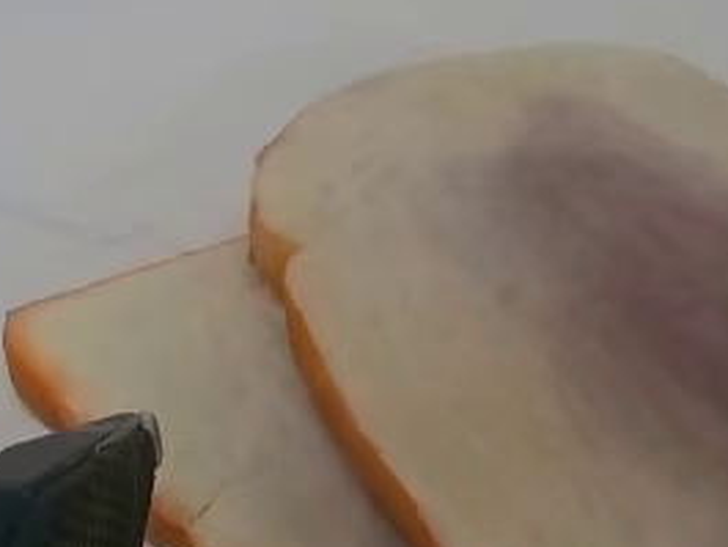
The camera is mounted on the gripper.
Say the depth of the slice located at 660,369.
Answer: 0.146 m.
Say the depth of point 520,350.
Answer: 0.145 m.
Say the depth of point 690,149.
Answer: 0.179 m.
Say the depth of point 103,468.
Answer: 0.089 m.
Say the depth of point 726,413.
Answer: 0.142 m.
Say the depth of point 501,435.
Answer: 0.134 m.
